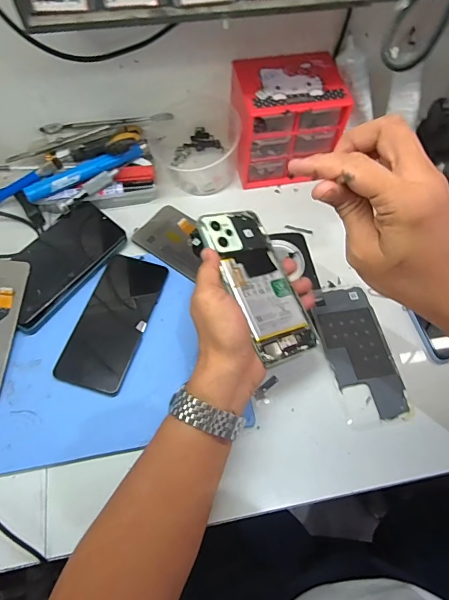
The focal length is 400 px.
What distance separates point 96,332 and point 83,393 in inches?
12.59

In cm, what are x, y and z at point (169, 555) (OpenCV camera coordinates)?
(-4.1, 19.0, 29.4)

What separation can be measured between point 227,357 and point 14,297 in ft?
0.841

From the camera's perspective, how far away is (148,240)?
0.490m

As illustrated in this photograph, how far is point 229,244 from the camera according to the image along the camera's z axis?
0.399 meters

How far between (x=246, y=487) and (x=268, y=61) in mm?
480

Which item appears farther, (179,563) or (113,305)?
(113,305)

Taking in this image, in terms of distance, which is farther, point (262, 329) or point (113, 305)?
point (113, 305)

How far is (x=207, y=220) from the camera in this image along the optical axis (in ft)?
1.313

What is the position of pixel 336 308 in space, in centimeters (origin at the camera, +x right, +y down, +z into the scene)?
(13.1, 1.0, 46.3)

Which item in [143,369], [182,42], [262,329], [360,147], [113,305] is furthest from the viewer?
[113,305]

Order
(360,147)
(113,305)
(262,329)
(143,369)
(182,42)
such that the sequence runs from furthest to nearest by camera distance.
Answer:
(113,305) > (182,42) > (143,369) > (262,329) > (360,147)

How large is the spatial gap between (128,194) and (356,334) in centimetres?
32.7

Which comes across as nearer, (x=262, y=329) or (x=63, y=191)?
(x=262, y=329)

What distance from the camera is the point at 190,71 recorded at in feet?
1.626

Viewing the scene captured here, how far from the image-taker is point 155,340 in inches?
16.87

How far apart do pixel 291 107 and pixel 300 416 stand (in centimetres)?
34.0

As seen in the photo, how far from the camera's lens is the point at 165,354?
1.392 feet

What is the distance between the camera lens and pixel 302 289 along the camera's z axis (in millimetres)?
408

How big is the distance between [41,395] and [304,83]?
455mm

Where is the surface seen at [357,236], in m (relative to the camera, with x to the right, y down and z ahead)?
(0.093, -0.044, 0.277)

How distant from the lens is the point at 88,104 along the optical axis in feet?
1.598

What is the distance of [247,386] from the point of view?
1.114 feet
